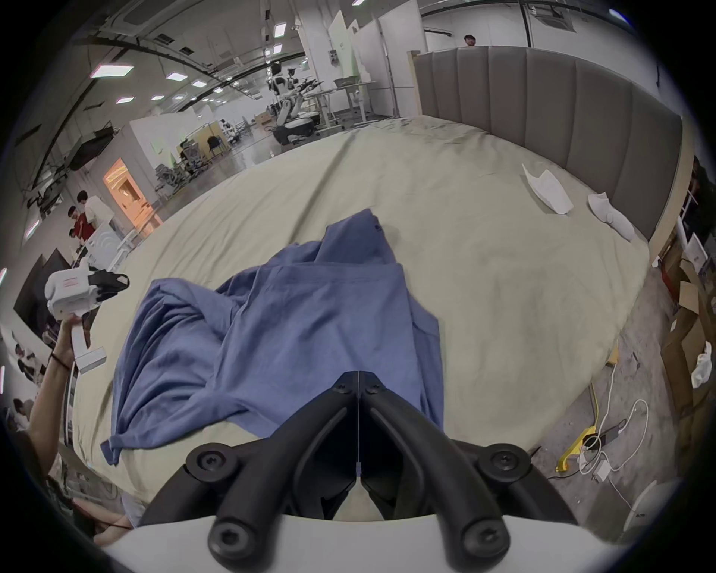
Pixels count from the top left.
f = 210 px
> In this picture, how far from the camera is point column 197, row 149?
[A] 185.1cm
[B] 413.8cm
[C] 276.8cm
[B]
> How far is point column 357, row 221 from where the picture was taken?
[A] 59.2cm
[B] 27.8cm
[B]
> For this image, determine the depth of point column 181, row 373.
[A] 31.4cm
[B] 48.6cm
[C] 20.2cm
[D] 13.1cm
[C]
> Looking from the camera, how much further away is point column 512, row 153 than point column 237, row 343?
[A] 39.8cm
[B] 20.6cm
[B]
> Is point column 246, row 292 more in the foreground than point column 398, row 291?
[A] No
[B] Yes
[A]
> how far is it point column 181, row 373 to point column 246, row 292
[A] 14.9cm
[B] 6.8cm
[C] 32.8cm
[A]
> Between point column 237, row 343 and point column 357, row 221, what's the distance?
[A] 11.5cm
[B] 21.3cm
[B]
